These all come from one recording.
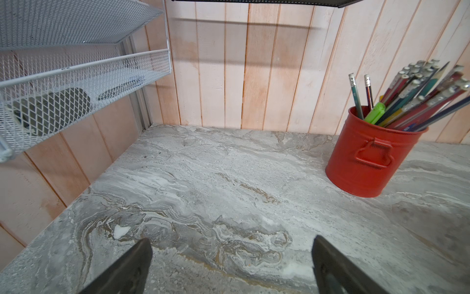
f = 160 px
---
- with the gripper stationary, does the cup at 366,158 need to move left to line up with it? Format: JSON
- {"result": true}
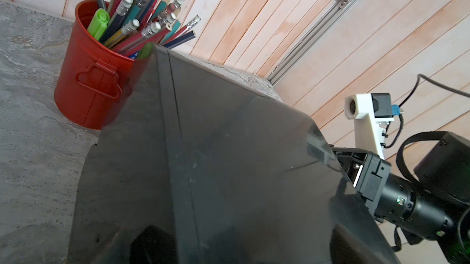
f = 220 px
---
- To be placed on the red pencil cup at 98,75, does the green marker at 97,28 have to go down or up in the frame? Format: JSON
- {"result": "down"}
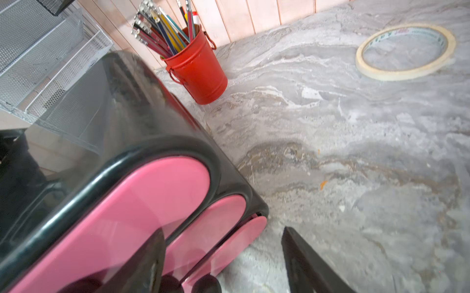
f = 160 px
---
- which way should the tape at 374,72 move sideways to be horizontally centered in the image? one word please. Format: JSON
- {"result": "left"}
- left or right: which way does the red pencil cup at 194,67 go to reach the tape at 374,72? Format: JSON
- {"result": "right"}
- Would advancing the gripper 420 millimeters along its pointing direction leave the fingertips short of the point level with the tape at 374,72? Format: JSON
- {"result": false}
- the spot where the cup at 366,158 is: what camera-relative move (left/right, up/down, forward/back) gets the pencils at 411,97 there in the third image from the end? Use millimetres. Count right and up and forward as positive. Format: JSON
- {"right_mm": -7, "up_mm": -68, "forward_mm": 54}
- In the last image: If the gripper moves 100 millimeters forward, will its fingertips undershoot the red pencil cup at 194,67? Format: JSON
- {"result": true}
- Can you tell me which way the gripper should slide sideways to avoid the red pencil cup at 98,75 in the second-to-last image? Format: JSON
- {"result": "right"}
